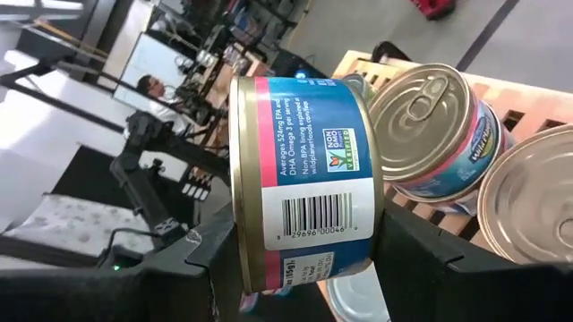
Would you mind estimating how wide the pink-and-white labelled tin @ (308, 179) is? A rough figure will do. approx. 0.05 m
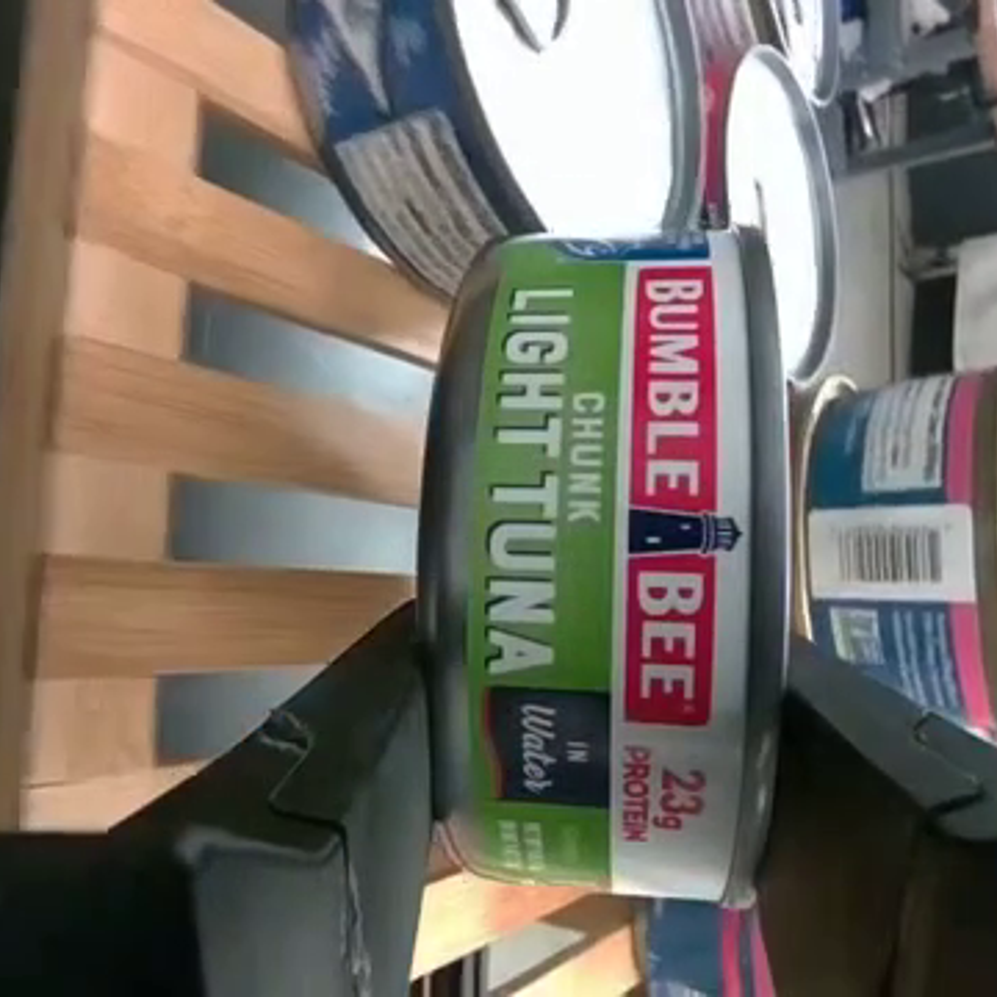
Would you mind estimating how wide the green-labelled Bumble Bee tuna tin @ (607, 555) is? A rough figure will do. approx. 0.03 m
